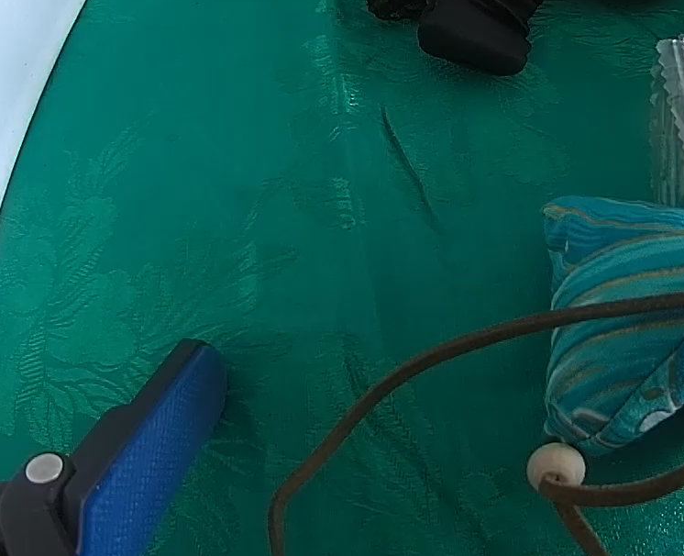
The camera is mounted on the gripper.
Which of the two, the spot at (130, 426) or the spot at (5, 77), is further from the camera?
The spot at (5, 77).
The spot at (5, 77) from the spot at (472, 184), distance?
165 millimetres.
need distance the spot at (27, 102) to the spot at (130, 426)
152 millimetres.
